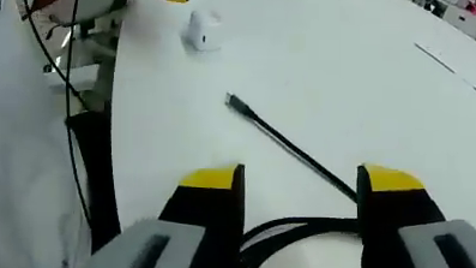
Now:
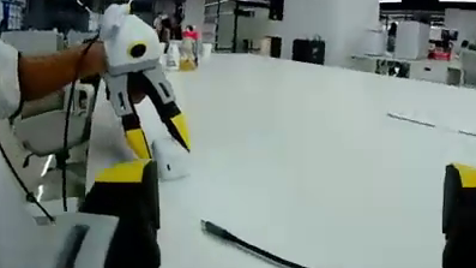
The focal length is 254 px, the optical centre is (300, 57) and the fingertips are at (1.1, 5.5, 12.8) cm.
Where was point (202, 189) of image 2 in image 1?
[230, 63]
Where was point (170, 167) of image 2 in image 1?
[205, 39]
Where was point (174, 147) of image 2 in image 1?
[212, 20]
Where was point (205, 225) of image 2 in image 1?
[230, 98]
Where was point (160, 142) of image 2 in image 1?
[199, 14]
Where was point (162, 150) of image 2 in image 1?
[200, 23]
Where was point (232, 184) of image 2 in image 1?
[260, 65]
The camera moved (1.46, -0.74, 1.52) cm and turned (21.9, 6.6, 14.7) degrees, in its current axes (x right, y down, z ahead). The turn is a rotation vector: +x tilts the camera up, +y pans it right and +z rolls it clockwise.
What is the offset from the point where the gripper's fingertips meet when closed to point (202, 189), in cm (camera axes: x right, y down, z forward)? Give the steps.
In image 1: (230, 63)
Lens distortion: too large to triangulate
Depth by eye ≈ 23.7 cm
Right of the camera ≈ -10.8 cm
Down from the camera ≈ 14.5 cm
Offset = (right, down, depth) - fingertips = (-10.8, 14.5, 23.7) - (1.1, 5.5, 12.8) = (-11.9, 9.0, 10.9) cm
If I closed now, would that point be between the fingertips? no
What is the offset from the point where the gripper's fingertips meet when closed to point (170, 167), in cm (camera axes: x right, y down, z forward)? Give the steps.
In image 1: (205, 39)
Lens distortion: too large to triangulate
Depth by eye ≈ 23.7 cm
Right of the camera ≈ -14.4 cm
Down from the camera ≈ 12.2 cm
Offset = (right, down, depth) - fingertips = (-14.4, 12.2, 23.7) - (1.1, 5.5, 12.8) = (-15.5, 6.7, 10.9) cm
If I closed now, would that point be between the fingertips? no
